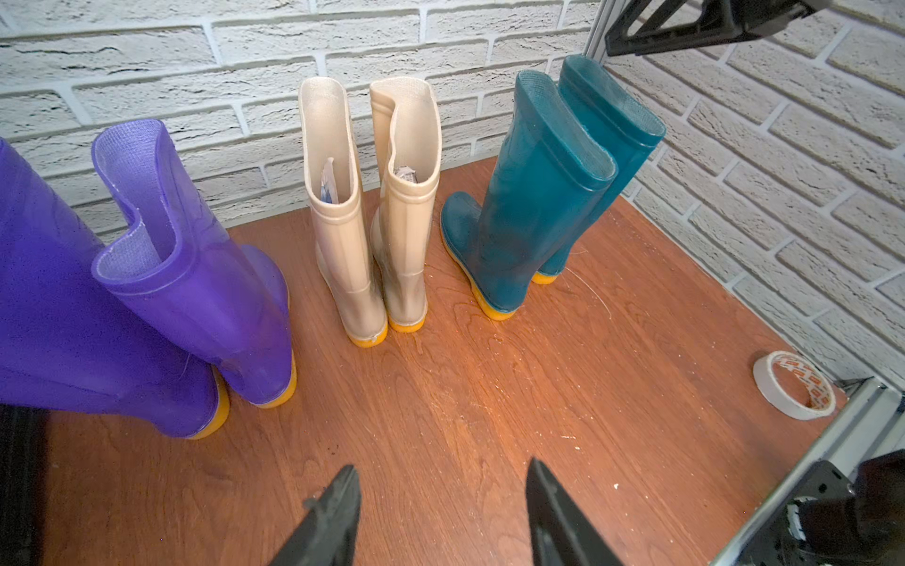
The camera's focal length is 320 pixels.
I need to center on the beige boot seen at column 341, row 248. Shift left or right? Confirmed: left.
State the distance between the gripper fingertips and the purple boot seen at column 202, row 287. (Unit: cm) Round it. I estimate 20 centimeters.
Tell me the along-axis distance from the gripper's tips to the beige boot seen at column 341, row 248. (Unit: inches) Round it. 7 inches ahead.
